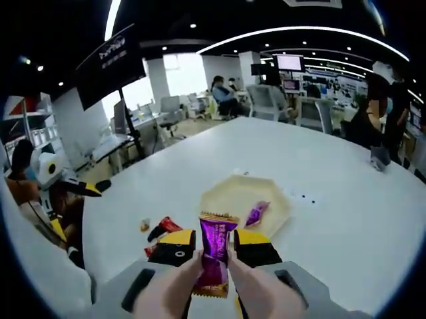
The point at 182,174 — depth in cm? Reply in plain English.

From where the picture was taken, the point at 182,174 is about 50.5 cm away.

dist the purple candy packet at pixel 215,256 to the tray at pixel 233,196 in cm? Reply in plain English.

Going straight from the purple candy packet at pixel 215,256 to the tray at pixel 233,196 covers 28.1 cm.

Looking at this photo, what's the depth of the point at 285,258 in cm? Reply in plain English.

The z-distance from the camera to the point at 285,258 is 20.1 cm.

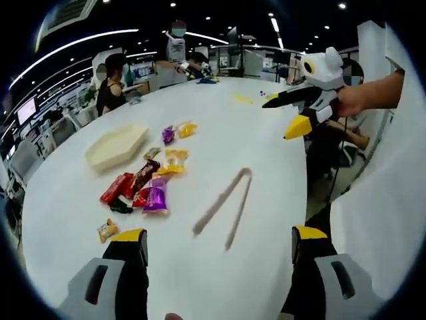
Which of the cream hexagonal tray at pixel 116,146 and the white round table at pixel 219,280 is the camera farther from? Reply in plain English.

Out of the cream hexagonal tray at pixel 116,146 and the white round table at pixel 219,280, the one further from the camera is the cream hexagonal tray.

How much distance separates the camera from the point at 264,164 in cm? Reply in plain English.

The distance between the lens and the point at 264,164 is 27.0 cm.

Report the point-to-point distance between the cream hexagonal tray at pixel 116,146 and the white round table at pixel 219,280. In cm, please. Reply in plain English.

The estimated distance from the white round table at pixel 219,280 to the cream hexagonal tray at pixel 116,146 is 41.9 cm.

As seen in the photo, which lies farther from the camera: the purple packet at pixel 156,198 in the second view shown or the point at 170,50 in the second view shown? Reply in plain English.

In terms of distance to the camera, between the purple packet at pixel 156,198 in the second view shown and the point at 170,50 in the second view shown the larger belongs to the point at 170,50 in the second view shown.

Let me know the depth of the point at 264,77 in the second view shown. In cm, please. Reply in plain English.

Measured from the camera, the point at 264,77 in the second view shown is 411.8 cm away.

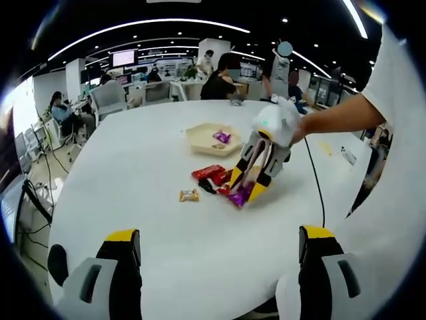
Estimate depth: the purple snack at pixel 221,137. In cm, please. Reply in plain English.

The depth of the purple snack at pixel 221,137 is 49.9 cm.

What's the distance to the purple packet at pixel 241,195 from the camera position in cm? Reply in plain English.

By my estimate, the purple packet at pixel 241,195 is 29.7 cm from the camera.

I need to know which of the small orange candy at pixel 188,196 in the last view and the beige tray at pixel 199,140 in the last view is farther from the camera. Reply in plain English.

Between the small orange candy at pixel 188,196 in the last view and the beige tray at pixel 199,140 in the last view, the one lying at greater depth is the beige tray.

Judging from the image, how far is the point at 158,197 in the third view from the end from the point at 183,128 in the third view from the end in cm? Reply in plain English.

Taking depth into account, the point at 158,197 in the third view from the end and the point at 183,128 in the third view from the end are 366.9 cm apart.

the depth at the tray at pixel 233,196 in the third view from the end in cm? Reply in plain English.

The range from the camera to the tray at pixel 233,196 in the third view from the end is 36.5 cm.

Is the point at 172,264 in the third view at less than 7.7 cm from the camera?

no

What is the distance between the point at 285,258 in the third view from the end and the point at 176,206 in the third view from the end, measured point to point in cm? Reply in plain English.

Taking depth into account, the point at 285,258 in the third view from the end and the point at 176,206 in the third view from the end are 30.2 cm apart.

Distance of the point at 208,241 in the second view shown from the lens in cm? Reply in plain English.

By my estimate, the point at 208,241 in the second view shown is 16.0 cm from the camera.

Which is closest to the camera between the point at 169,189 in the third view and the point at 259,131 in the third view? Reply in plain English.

When the point at 169,189 in the third view and the point at 259,131 in the third view are compared by distance to the camera, the closer is the point at 259,131 in the third view.

